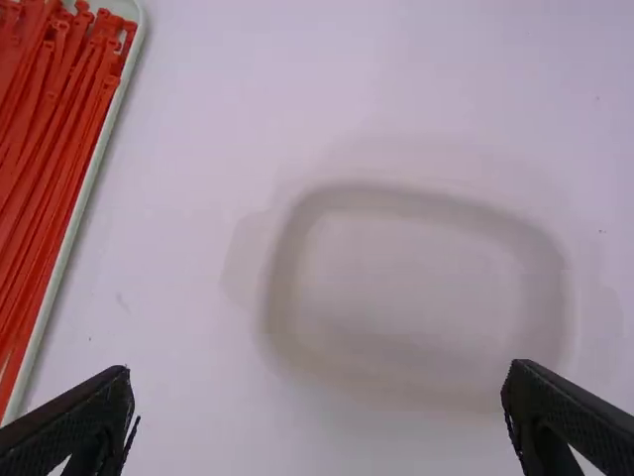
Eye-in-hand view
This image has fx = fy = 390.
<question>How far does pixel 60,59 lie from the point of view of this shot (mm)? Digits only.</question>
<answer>314</answer>
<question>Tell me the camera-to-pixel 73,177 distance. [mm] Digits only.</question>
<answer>295</answer>
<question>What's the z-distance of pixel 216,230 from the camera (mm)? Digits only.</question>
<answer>289</answer>
